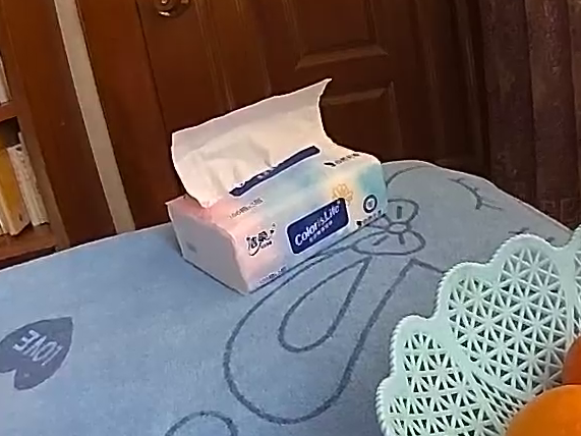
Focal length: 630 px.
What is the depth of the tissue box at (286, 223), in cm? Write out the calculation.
Physical span ≈ 6.3 cm
Edge pixels: (267, 171), (301, 261)
Span in the image = √((301 − 267)² + (261 − 171)²) = 96 px
Distance from the camera = focal length × physical span ÷ span in the image = 630 × 6.3 ÷ 96 = 41.3 cm
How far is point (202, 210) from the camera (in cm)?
39.3
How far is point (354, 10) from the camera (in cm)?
115.9
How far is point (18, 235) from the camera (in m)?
1.134
